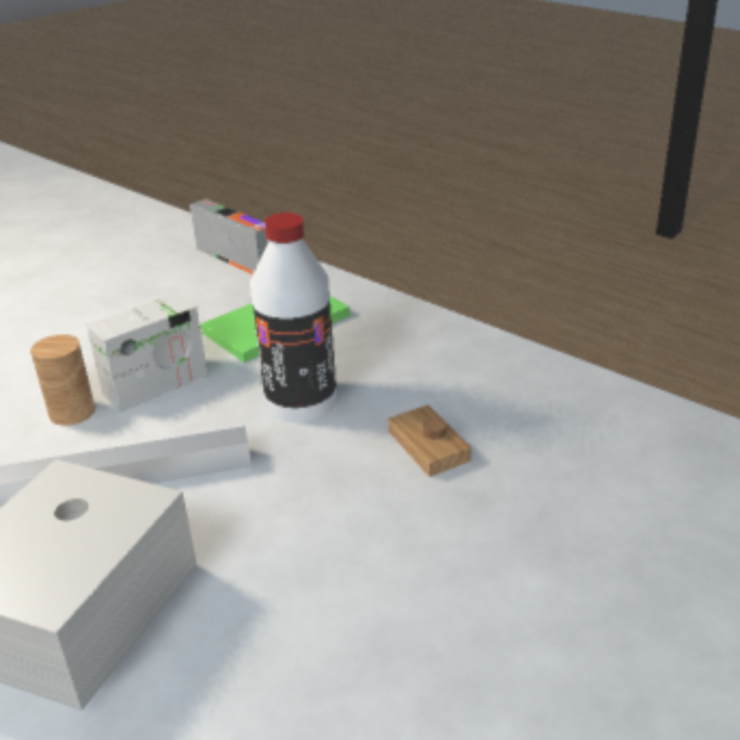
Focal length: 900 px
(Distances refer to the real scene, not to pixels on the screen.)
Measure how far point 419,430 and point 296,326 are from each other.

13.0 cm

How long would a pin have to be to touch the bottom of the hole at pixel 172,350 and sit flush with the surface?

0.5 cm

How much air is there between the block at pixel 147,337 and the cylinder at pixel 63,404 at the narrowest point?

1.1 cm

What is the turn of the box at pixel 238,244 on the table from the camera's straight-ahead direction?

45 degrees

